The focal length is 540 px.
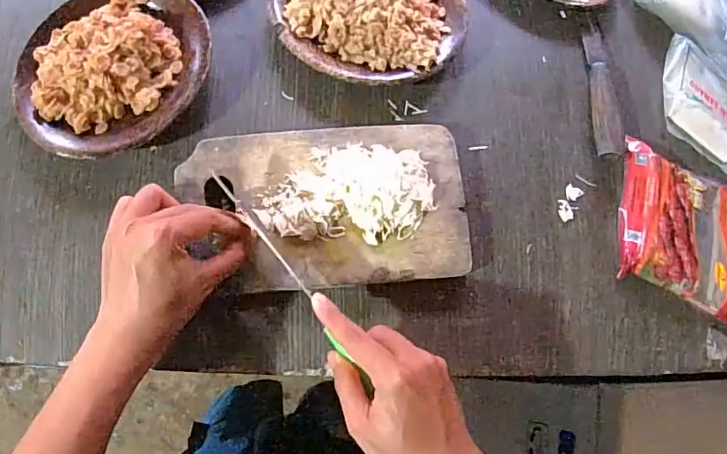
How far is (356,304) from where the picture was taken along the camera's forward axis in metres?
0.440

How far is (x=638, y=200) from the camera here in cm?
48.9

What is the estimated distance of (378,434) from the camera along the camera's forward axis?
33.6cm

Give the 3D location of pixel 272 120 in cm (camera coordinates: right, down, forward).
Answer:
(-7.8, -9.5, 46.6)

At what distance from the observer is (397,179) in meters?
0.426

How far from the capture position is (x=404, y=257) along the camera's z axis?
17.05 inches

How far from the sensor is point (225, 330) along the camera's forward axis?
1.379ft

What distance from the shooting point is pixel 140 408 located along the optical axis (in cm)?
126.1

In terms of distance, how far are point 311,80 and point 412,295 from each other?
0.692 ft

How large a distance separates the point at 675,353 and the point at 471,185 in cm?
27.3

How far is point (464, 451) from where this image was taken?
0.336m

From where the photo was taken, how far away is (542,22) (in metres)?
0.539

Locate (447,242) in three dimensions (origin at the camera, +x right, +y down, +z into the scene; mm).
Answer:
(69, 12, 442)

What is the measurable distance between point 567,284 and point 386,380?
0.229 m

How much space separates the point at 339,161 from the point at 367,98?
7.9cm

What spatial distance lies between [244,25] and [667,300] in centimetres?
49.1

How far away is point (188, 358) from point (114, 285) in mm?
108

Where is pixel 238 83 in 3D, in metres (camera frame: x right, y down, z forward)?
(-0.109, -0.132, 0.469)
